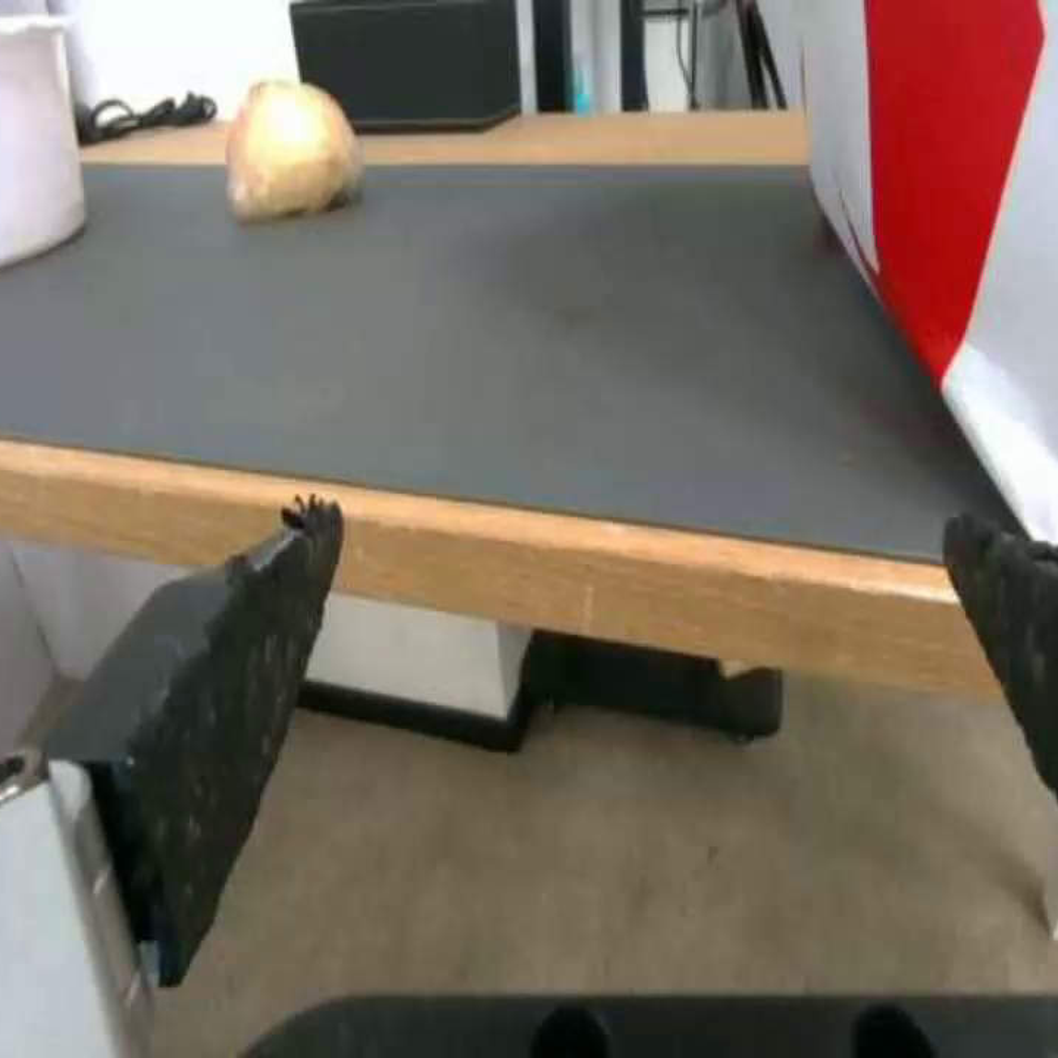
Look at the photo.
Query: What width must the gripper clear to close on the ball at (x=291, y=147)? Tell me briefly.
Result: About 0.083 m, judging by the image.
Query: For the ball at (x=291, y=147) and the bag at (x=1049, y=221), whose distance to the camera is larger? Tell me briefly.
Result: The ball is the more distant one.
